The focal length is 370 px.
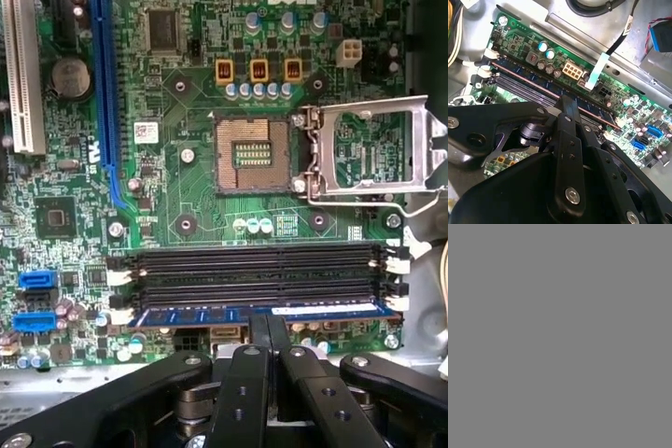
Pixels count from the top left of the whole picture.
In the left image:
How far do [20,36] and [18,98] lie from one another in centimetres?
3.1

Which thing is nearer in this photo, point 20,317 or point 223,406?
point 223,406

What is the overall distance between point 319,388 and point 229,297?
117 millimetres

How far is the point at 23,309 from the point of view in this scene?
21.3 cm

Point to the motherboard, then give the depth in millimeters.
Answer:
[174, 196], 208 millimeters

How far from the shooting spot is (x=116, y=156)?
20.0 centimetres

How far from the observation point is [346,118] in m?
0.20

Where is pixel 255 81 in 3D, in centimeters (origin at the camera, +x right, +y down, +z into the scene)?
(1.7, -7.6, 19.6)

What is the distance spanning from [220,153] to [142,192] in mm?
48

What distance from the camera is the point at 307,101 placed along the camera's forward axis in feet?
0.66

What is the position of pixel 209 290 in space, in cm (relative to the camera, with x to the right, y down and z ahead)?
(-0.8, 3.7, 20.7)

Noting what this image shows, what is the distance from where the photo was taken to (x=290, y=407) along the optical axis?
4.11 inches

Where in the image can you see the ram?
[257, 313]

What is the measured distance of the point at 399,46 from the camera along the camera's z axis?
0.20 metres

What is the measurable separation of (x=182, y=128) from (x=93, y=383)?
0.531 ft

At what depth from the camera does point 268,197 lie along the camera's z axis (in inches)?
8.15

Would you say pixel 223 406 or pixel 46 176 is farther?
pixel 46 176

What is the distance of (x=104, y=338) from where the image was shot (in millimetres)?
215
